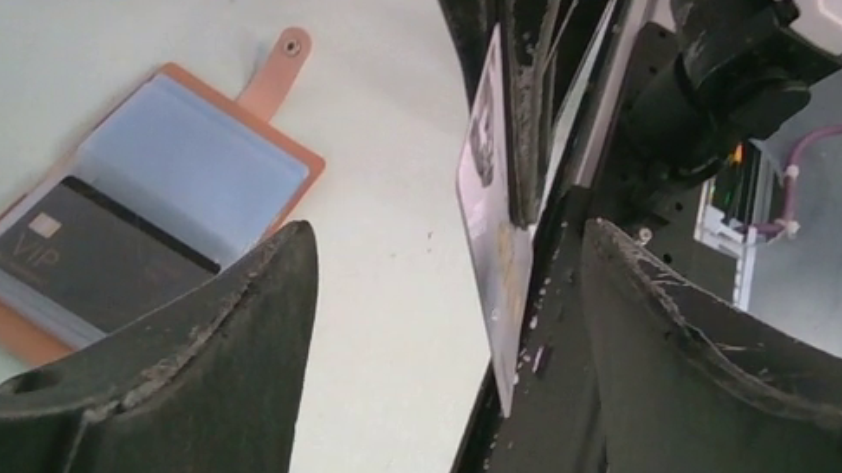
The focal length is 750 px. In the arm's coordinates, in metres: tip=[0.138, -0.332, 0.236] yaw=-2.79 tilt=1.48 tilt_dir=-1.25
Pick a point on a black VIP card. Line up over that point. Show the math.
Black VIP card: pixel (82, 248)
Where the gripper would land: (280, 457)
Error right in the picture ≈ -0.100 m
Error up in the picture ≈ 0.078 m
Picture right, in the arm's axes = (cos(yaw), sin(yaw)) = (cos(-2.79), sin(-2.79)) = (-0.939, -0.344)
Picture up, in the arm's axes = (-sin(yaw), cos(yaw)) = (0.344, -0.939)
Move = error right × picture right + error up × picture up = -0.100 × (-0.939, -0.344) + 0.078 × (0.344, -0.939) = (0.121, -0.039) m
Goal = tip + move = (0.138, -0.332) + (0.121, -0.039) = (0.259, -0.371) m
Length of the move = √(0.121² + (-0.039)²) = 0.127 m
Lined up before moving (within 0.02 m)? 0.127 ≥ 0.02, so no
